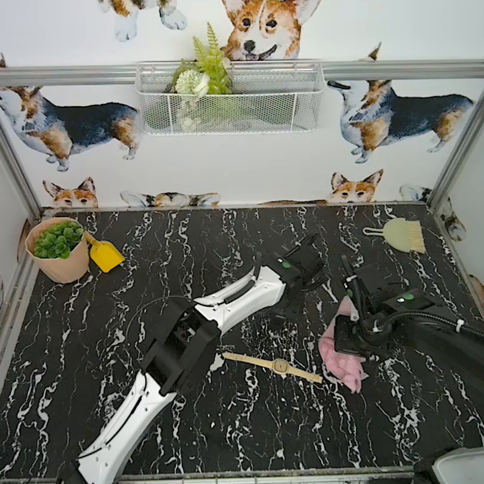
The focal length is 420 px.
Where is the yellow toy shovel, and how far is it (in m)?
(104, 253), 1.120 m
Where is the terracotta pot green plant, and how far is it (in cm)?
(60, 246), 96.7 cm
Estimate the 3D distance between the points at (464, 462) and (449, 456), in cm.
6.0
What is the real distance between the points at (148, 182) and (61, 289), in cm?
39.0
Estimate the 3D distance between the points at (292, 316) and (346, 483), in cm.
32.6
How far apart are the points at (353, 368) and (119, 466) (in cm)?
45.8
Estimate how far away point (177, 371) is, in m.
0.619
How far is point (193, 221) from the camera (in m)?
1.216
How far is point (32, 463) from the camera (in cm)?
80.6
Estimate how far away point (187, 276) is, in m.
1.089
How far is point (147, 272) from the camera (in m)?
1.105
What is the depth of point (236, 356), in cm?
94.0
